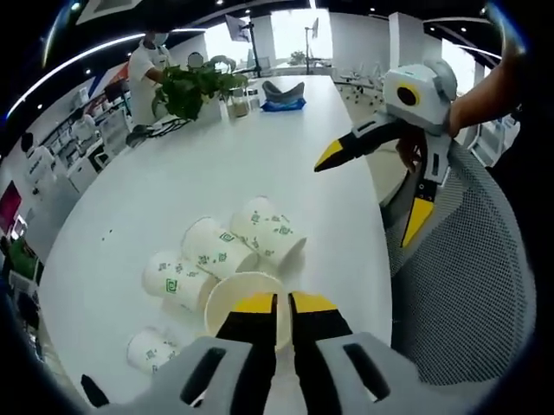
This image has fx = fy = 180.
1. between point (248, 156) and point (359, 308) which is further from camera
point (248, 156)
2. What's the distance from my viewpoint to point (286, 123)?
57.0 centimeters
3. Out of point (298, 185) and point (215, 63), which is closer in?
point (298, 185)
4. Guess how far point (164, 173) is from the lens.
45.0 centimeters
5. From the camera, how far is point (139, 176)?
46.9 centimeters
